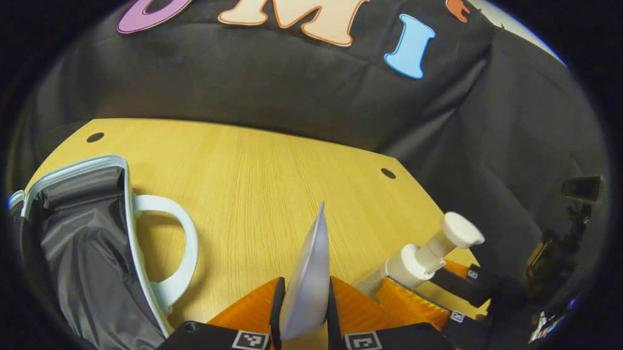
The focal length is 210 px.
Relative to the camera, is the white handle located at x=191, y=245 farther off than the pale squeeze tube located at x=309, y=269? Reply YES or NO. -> YES.
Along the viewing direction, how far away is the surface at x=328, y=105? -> 0.546 metres.
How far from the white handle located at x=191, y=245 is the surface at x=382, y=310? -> 0.186 metres.
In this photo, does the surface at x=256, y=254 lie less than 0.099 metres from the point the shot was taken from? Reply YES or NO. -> NO.
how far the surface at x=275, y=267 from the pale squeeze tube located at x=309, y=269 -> 0.156 metres.
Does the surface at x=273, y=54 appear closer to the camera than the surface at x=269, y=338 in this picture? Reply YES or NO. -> NO.
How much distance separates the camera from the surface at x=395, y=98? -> 0.526 metres.
